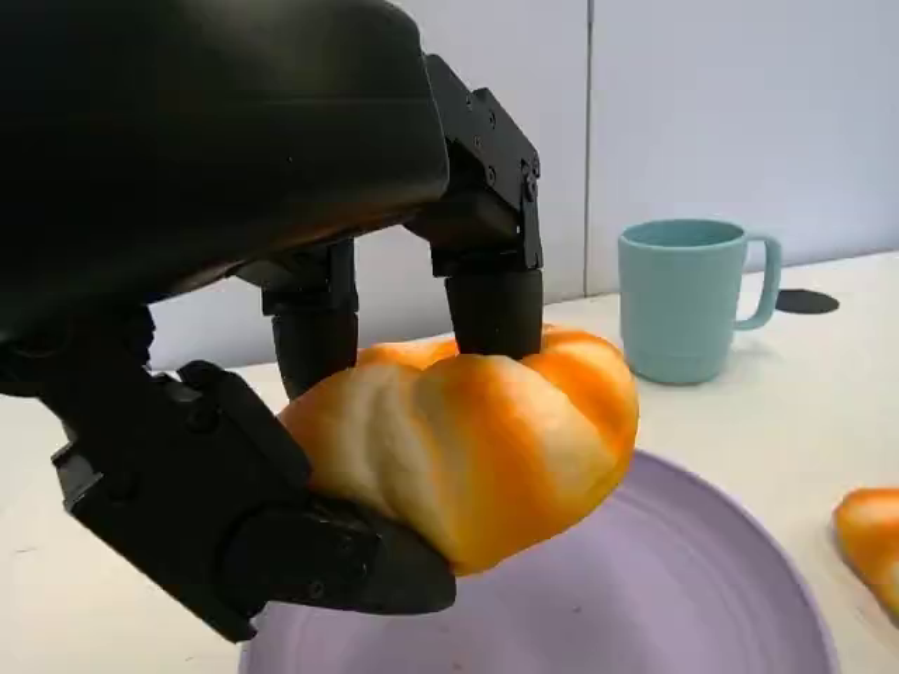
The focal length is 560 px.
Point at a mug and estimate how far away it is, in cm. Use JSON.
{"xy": [679, 266], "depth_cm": 35.0}
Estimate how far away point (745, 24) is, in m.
0.462
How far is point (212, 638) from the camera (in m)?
0.234
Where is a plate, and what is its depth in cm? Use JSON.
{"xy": [669, 583], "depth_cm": 23.4}
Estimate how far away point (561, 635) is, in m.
0.217
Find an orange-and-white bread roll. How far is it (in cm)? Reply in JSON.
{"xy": [865, 518], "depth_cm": 22.4}
